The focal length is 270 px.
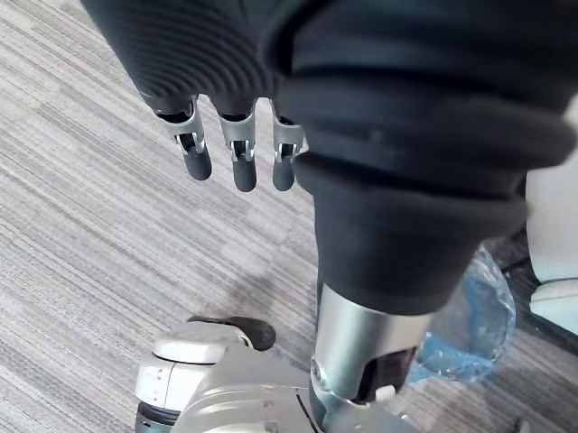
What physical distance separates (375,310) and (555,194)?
0.71 m

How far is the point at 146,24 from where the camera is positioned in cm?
5.9

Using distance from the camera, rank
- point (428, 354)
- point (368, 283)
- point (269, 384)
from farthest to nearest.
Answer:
1. point (428, 354)
2. point (269, 384)
3. point (368, 283)

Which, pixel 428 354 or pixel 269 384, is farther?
pixel 428 354

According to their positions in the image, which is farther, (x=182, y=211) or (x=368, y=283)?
(x=182, y=211)

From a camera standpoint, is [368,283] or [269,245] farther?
[269,245]

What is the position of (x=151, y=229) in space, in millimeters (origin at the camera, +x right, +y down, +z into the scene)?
(-305, 10, 574)

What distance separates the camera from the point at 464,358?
389mm

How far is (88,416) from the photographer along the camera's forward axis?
47.5 cm

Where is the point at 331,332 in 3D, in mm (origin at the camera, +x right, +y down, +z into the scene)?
(10, 30, 75)

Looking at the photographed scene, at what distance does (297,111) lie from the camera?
0.182 feet

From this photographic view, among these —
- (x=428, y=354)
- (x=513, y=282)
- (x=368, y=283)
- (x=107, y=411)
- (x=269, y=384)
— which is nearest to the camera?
(x=368, y=283)

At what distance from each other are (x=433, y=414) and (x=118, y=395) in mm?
648

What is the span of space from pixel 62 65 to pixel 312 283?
0.76 metres

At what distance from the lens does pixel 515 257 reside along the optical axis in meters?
0.74

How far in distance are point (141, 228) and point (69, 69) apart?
417 mm

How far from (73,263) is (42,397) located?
234 millimetres

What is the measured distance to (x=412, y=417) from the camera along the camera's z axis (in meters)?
0.60

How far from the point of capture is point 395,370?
0.263 feet

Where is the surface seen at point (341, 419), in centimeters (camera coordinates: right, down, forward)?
(1.6, 6.8, 9.5)

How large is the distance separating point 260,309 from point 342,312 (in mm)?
546

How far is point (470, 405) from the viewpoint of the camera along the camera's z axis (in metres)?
0.64

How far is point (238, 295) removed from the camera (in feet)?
1.90
